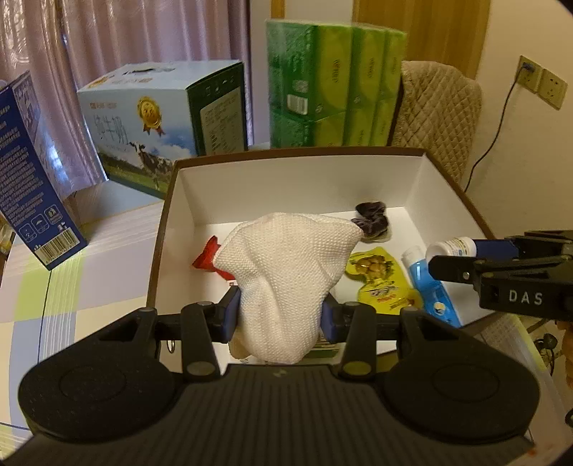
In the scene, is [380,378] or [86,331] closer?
[380,378]

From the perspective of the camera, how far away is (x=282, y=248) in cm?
13.3

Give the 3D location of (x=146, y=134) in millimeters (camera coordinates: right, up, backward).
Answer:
(-184, 128, -318)

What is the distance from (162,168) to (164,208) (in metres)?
0.139

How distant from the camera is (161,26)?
83.8 cm

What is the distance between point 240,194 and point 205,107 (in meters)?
0.121

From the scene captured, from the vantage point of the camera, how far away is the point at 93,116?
333 millimetres

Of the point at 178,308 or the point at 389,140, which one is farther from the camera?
the point at 389,140

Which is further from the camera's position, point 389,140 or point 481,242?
point 389,140

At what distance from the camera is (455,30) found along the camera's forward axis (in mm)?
442

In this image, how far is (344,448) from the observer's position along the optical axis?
36 mm

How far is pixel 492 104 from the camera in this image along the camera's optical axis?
1.844 feet

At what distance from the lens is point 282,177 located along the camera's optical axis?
335 millimetres

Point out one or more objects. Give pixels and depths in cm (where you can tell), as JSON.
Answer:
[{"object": "white woven cloth", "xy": [287, 272], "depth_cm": 12.9}, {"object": "yellow pouch", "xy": [380, 276], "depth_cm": 30.5}, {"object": "blue tube", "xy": [430, 287], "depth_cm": 29.6}, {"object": "open white box", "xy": [297, 179], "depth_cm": 34.2}, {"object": "tall blue carton", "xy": [32, 186]}, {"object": "milk carton box", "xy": [161, 122], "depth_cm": 29.3}]

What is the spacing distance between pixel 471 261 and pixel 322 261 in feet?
0.337

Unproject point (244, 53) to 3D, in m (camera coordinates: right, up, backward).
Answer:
(-0.165, 0.798, -1.033)

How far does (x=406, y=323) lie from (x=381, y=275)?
240mm

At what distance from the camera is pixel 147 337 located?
0.073 meters
